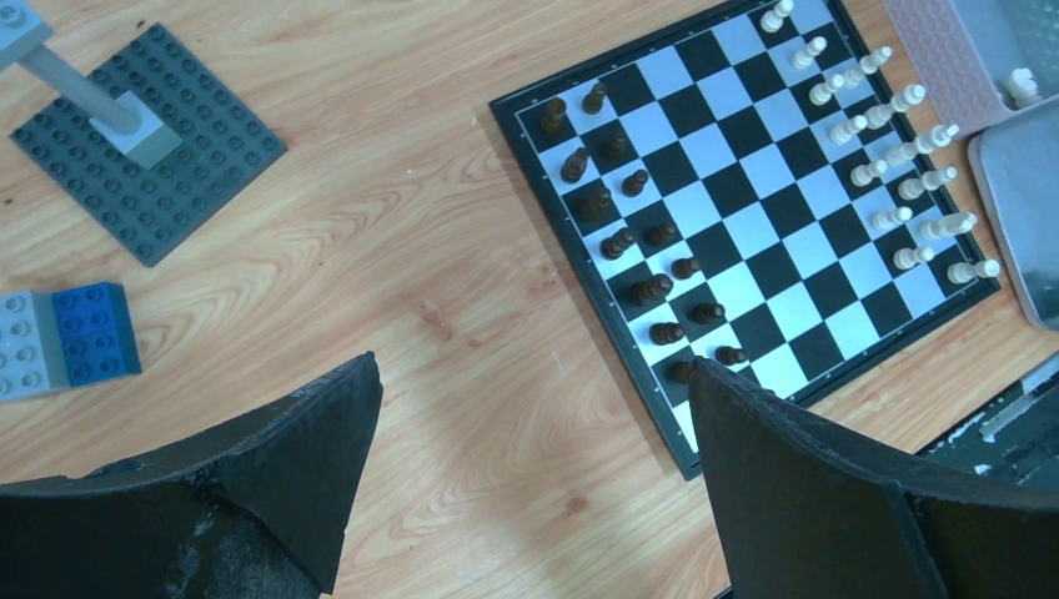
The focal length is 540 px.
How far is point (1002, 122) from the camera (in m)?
0.475
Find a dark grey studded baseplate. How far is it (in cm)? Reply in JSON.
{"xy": [152, 205], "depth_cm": 37.4}
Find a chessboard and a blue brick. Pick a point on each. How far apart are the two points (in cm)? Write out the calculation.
Chessboard: pixel (796, 298), depth ≈ 41.9 cm
Blue brick: pixel (90, 306), depth ≈ 35.1 cm
Gap in the image plane ≈ 49.5 cm
Depth gap = 41.9 − 35.1 = 6.8 cm
Straight-line distance = √(gap in the image plane² + depth gap²) = √(49.5² + 6.8²) = 50.0 cm
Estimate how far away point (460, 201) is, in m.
0.413
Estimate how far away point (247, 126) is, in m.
0.388
